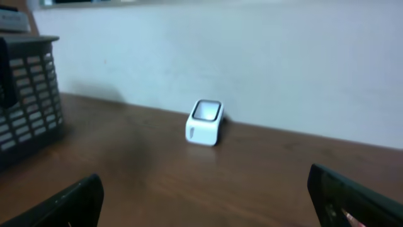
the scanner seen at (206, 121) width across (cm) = 9.1
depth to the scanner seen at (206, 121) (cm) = 54.8
